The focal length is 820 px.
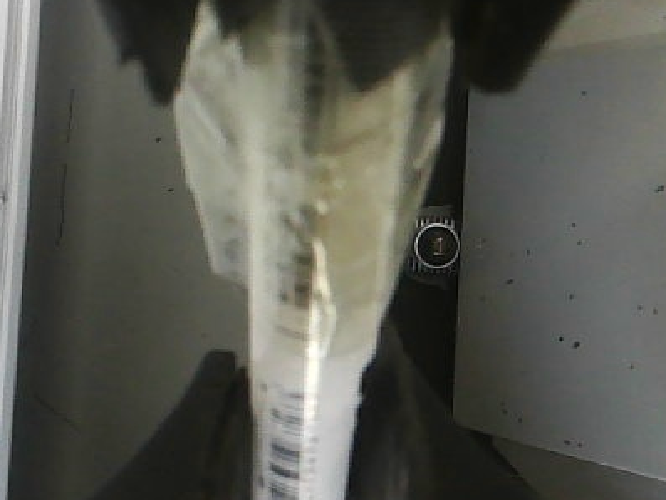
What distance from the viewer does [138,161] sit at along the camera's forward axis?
3.550 feet

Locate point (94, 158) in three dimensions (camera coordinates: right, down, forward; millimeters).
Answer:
(-315, -121, 1078)

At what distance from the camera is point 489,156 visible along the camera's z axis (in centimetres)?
82.6

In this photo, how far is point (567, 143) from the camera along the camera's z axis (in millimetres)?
682

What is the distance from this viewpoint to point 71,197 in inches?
42.45

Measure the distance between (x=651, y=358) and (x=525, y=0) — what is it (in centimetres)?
55.7

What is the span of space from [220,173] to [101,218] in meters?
1.035

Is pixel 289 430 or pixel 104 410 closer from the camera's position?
pixel 289 430

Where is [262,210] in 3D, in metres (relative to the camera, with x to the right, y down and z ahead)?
(-0.007, -0.004, 0.085)

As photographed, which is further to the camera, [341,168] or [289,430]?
[289,430]

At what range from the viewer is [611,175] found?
0.622m

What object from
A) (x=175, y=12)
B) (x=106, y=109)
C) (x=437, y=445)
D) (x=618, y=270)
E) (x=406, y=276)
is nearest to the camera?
(x=175, y=12)

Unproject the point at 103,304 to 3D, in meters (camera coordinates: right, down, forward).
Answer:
(-0.304, 0.072, 1.085)

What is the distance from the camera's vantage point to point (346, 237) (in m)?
0.085

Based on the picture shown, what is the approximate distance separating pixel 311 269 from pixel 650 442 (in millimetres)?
547

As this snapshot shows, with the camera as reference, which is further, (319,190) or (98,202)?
(98,202)

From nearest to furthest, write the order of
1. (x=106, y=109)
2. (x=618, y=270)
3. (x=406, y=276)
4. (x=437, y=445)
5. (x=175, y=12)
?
(x=175, y=12), (x=437, y=445), (x=618, y=270), (x=406, y=276), (x=106, y=109)

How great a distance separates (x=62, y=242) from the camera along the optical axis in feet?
3.543

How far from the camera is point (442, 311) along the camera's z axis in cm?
91.6

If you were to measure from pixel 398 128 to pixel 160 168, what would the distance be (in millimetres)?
1039

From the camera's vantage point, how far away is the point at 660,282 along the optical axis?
0.567 m

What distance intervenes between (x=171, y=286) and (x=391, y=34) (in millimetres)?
1046

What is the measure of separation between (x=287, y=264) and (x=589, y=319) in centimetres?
59.2
